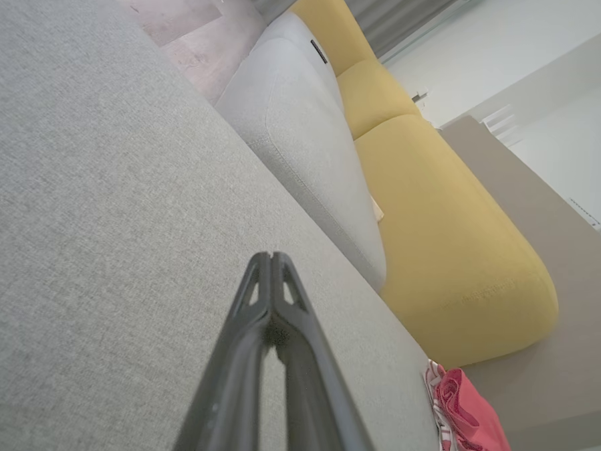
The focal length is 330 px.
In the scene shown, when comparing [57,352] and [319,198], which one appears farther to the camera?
[319,198]

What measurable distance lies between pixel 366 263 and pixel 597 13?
6.888 feet

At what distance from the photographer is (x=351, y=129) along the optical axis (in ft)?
5.996

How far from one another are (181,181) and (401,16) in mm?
3850

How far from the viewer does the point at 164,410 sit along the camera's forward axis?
0.509ft

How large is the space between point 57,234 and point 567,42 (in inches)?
94.90

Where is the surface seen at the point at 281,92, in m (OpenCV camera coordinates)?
(-0.048, -0.335, 0.830)

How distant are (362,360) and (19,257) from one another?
327 mm

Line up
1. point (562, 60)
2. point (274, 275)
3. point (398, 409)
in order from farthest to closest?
point (562, 60) → point (398, 409) → point (274, 275)

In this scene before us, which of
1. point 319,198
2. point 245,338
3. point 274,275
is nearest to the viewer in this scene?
point 245,338

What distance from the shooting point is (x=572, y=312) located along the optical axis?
940 mm

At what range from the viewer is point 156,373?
15.9 cm

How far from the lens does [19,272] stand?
12.7 cm

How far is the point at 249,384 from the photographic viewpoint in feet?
0.202

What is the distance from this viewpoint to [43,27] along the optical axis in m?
0.206

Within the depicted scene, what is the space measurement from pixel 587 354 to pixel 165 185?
42.96 inches

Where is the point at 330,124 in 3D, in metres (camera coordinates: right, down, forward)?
(0.091, -0.314, 1.034)

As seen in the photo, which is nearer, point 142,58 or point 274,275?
point 274,275

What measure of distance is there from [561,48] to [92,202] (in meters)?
2.345

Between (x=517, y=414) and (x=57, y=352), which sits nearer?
(x=57, y=352)

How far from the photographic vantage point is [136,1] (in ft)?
3.778

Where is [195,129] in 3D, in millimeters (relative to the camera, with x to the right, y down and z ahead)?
(-102, -93, 311)

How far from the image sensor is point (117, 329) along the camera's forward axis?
0.499ft
